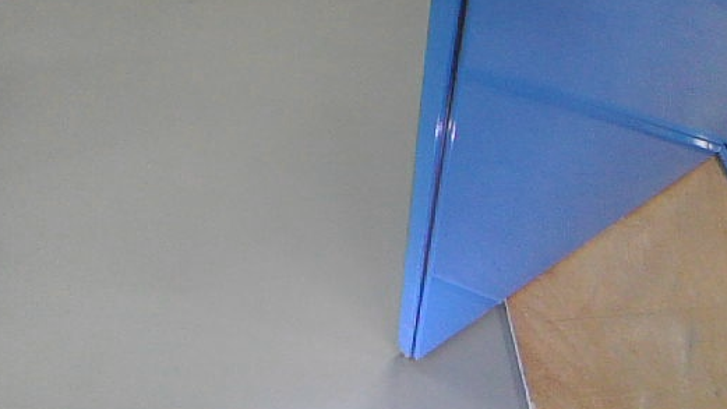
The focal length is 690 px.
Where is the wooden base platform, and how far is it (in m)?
(667, 359), 1.321 m
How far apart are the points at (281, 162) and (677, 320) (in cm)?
93.0
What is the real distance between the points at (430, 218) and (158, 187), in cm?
86.7
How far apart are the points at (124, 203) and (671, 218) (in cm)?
124.9
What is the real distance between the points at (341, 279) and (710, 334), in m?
0.743
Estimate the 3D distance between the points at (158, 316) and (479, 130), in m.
0.877
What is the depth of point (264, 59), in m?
1.916
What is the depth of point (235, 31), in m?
1.969
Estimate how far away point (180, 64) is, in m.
1.901
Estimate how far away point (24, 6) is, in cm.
207.4
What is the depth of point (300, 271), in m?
1.473
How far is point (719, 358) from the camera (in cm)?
131.7
